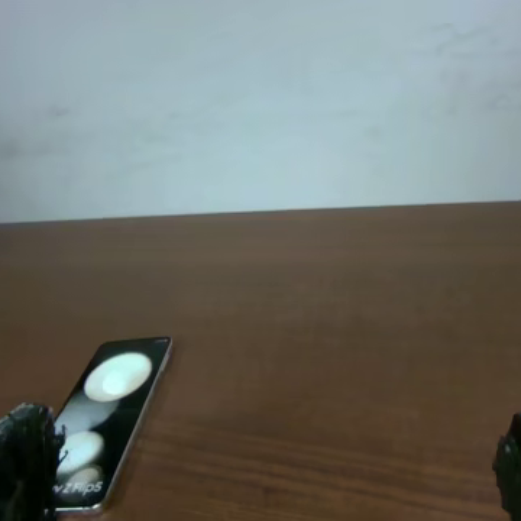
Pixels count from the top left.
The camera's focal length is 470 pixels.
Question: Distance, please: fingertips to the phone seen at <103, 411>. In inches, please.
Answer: about 12.2 inches

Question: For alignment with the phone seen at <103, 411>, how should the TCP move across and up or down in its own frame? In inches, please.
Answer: 5.5 inches left, then 7.3 inches down

